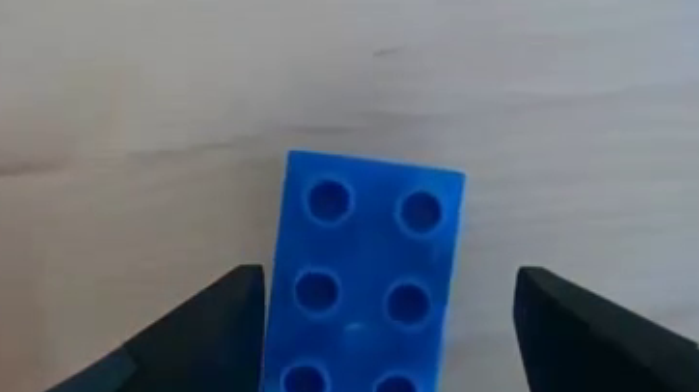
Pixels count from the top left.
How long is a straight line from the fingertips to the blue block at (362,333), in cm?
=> 1.1
